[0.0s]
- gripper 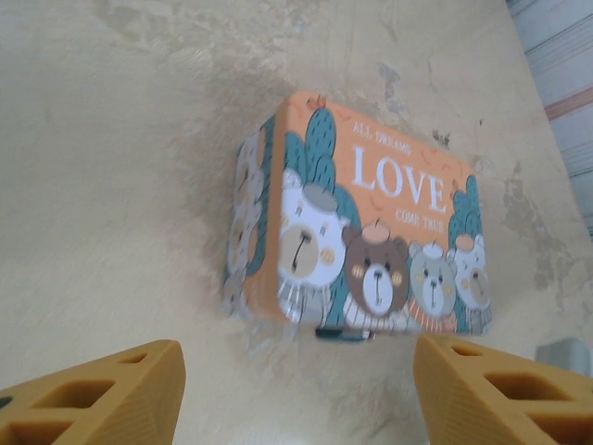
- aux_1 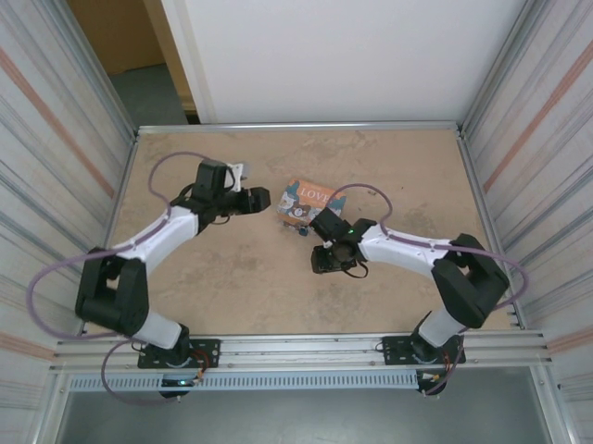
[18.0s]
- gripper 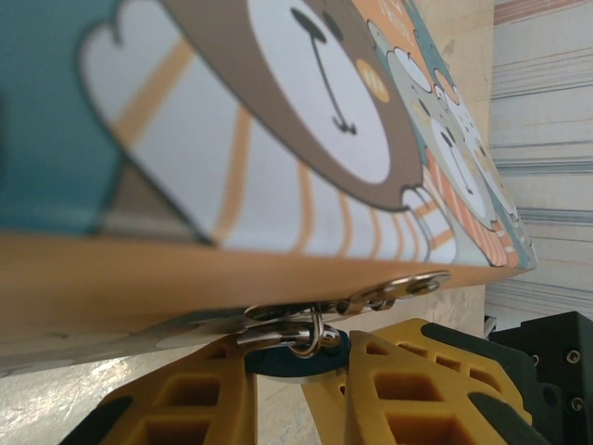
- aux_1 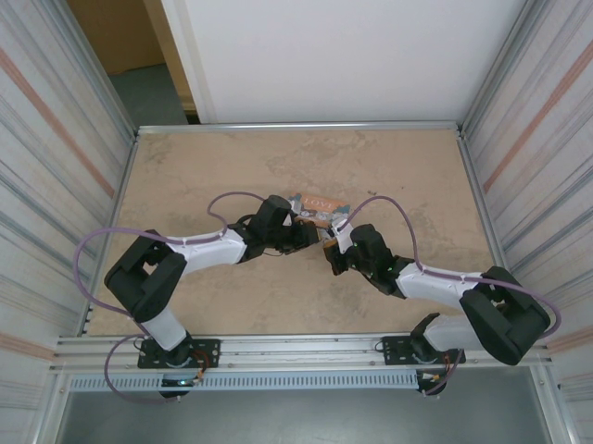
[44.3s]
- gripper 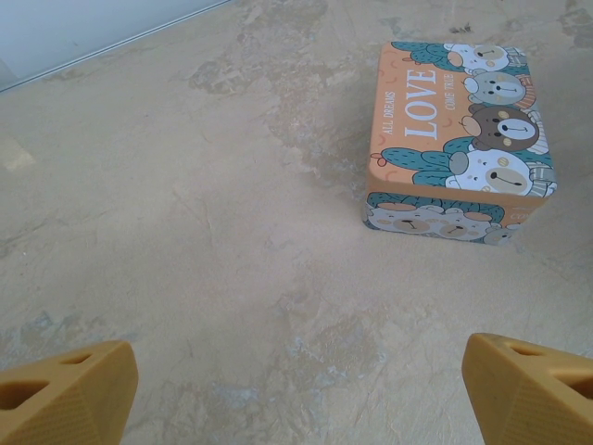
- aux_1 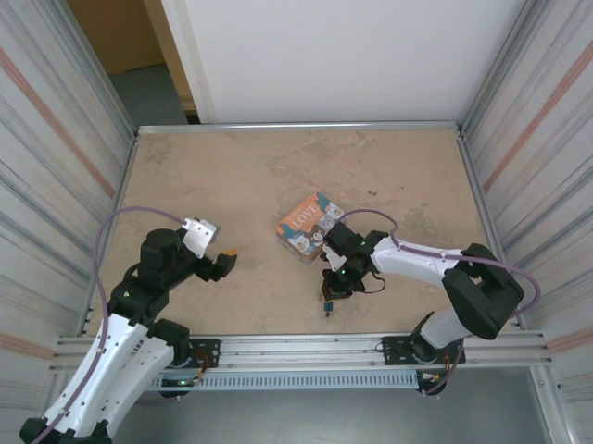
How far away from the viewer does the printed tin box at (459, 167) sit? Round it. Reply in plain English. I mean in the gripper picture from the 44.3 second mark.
Depth: 26 centimetres.
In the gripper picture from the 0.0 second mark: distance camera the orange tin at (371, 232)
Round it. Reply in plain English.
Roughly 21 centimetres.
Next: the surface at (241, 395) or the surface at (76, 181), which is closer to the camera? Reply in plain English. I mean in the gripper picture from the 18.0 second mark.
The surface at (76, 181), I think.
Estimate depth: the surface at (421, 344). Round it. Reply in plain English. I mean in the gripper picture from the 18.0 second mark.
Maybe 12 centimetres.
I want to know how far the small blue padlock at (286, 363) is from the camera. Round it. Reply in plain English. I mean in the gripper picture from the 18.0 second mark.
Close to 8 centimetres.
